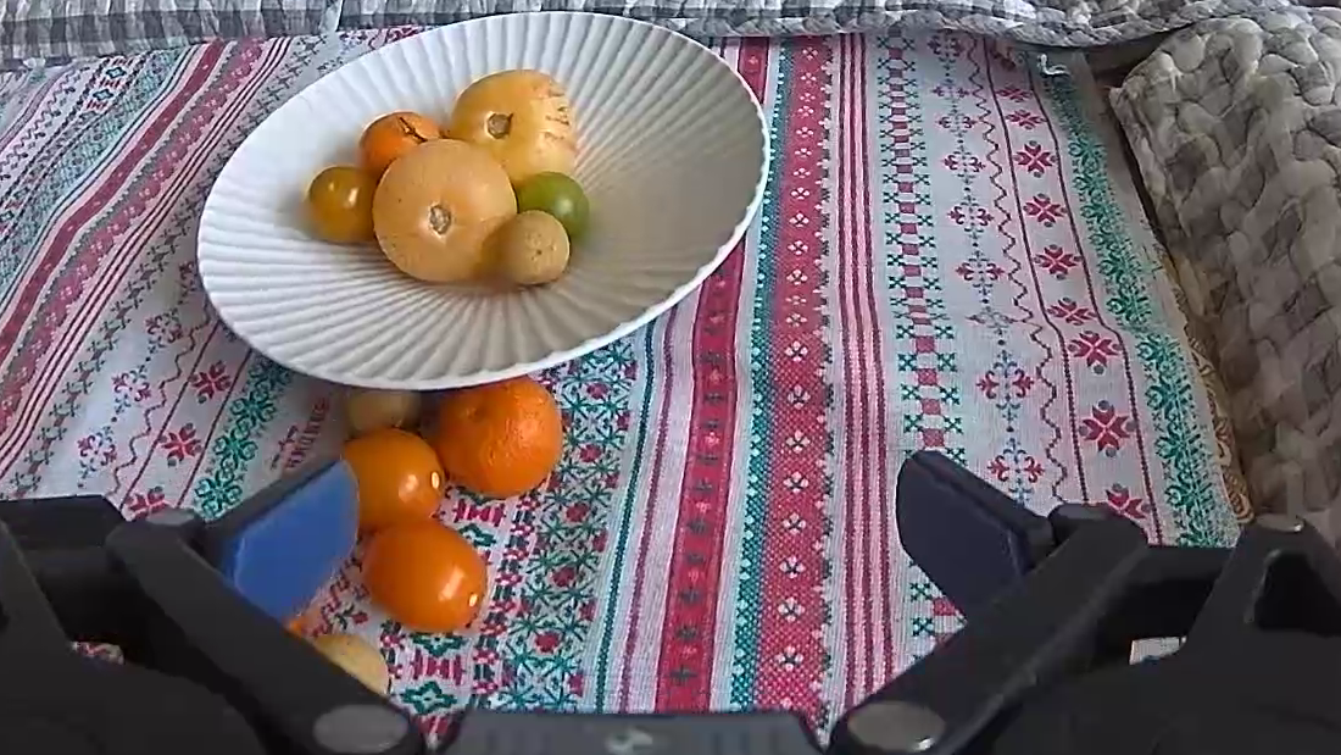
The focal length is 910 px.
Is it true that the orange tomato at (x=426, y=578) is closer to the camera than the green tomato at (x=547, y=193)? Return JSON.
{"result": "yes"}
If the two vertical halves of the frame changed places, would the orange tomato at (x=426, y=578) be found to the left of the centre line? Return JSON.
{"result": "no"}
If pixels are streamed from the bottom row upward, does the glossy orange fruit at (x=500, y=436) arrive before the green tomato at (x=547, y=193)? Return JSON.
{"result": "yes"}
